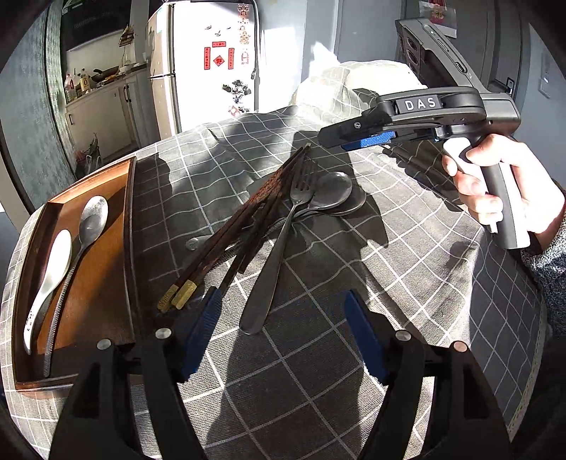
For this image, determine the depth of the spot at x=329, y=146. 16.7 cm.
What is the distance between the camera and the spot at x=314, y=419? 9.2 cm.
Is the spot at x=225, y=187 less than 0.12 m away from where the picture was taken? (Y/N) N.
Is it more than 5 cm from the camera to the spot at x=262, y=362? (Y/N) Y.
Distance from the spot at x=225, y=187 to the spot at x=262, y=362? 18.2 cm.
